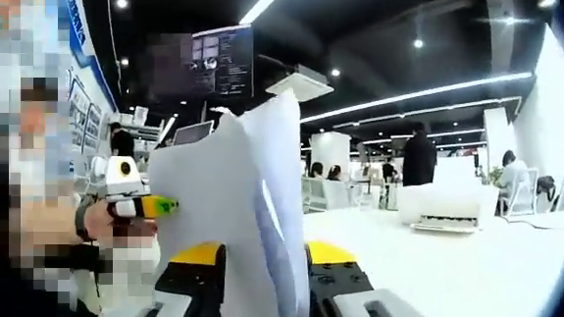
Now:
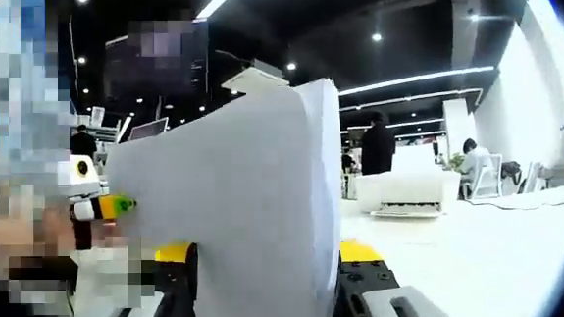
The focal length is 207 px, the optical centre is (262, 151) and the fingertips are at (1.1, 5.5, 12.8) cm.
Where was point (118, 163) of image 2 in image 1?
[157, 167]
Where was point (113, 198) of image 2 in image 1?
[155, 199]
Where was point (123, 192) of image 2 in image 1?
[164, 194]
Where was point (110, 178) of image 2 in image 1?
[151, 179]
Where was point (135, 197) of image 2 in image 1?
[177, 199]
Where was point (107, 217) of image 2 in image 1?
[148, 216]
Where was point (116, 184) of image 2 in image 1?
[156, 186]
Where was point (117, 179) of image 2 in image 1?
[157, 181]
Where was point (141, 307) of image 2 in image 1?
[168, 310]
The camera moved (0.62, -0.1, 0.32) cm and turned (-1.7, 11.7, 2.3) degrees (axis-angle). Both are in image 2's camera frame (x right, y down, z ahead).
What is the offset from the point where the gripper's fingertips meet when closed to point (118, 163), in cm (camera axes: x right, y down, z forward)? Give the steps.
Match in image 1: (157, 167)
Lens distortion: too large to triangulate
Estimated depth ≈ 21.8 cm
Right of the camera ≈ -18.4 cm
Down from the camera ≈ 1.6 cm
From the fingertips = (right, down, depth) - fingertips = (-18.4, 1.6, 21.8) - (1.1, 5.5, 12.8) = (-19.5, -3.9, 9.0) cm
If I closed now, would that point be between the fingertips? no
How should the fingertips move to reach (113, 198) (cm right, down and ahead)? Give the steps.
Match in image 1: (155, 199)
Lens distortion: too large to triangulate
Estimated depth ≈ 18.0 cm
Right of the camera ≈ -16.4 cm
Down from the camera ≈ 5.2 cm
From the fingertips = (right, down, depth) - fingertips = (-16.4, 5.2, 18.0) - (1.1, 5.5, 12.8) = (-17.5, -0.3, 5.2) cm
If I closed now, would that point be between the fingertips? no
